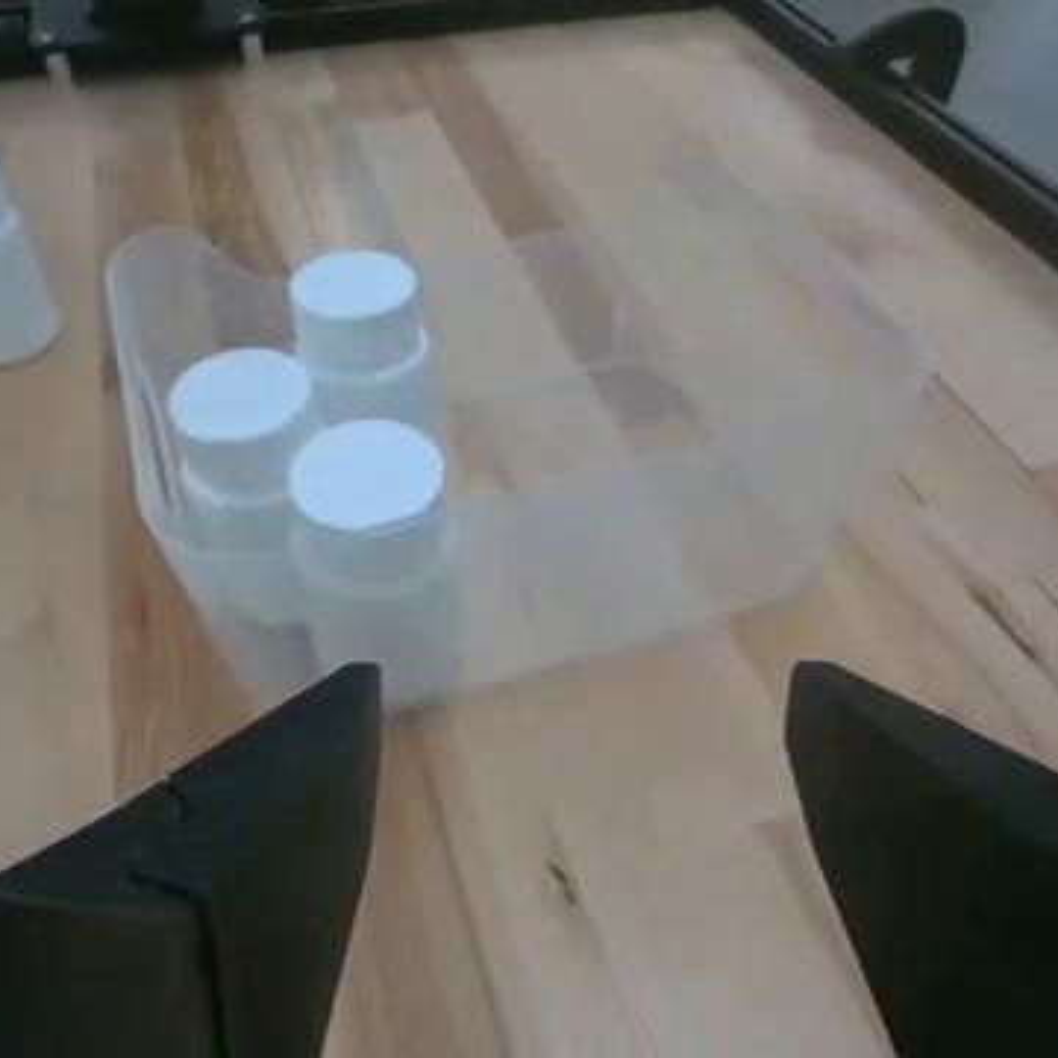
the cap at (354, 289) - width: 3.3 cm.
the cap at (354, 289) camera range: 26.6 cm.
